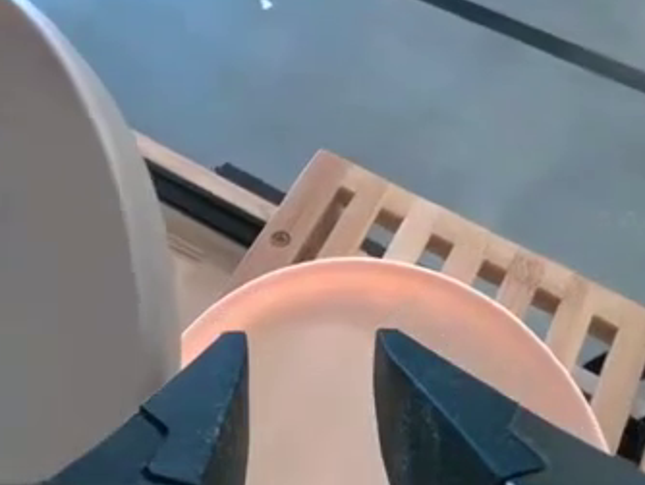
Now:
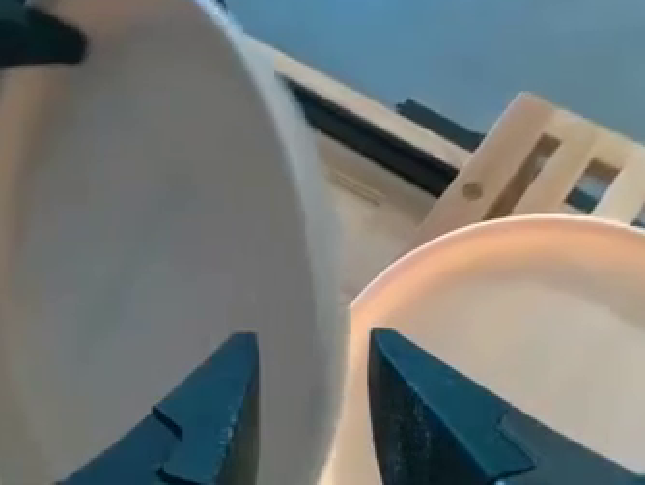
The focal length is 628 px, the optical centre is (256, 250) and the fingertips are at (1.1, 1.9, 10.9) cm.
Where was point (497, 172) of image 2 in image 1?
[301, 221]
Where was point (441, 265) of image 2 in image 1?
[255, 308]
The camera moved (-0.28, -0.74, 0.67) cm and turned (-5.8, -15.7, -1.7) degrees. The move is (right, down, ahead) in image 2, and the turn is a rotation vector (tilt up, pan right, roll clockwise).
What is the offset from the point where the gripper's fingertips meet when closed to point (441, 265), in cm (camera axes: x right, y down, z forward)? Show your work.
Match in image 1: (255, 308)
Lens distortion: small
Without the rotation = (255, 308) rotated by (5.8, 15.7, 1.7) degrees = (430, 247)
Shift in y = 247 - 265 = -18 px
Pixels from centre = 247 - 250 = -3 px
Depth = (focal length * move down - pixels from centre * move ahead) / shift = (628 * (-0.74) - (-3) * 0.67) / (-18) = (-464.72 - (-2.01)) / (-18) = -462.71 / (-18) = 25.7 cm
Right of the camera = (x - centre x) * depth / focal length = (441 - 256) * 25.7 / 628 = 7.6 cm
Down from the camera = (y - centre y) * depth / focal length = (265 - 250) * 25.7 / 628 = 0.6 cm
From the fingertips = (right, down, depth) - fingertips = (7.6, 0.6, 25.7) - (1.1, 1.9, 10.9) = (6.5, -1.3, 14.8) cm
Is that point where the fingertips would close? no
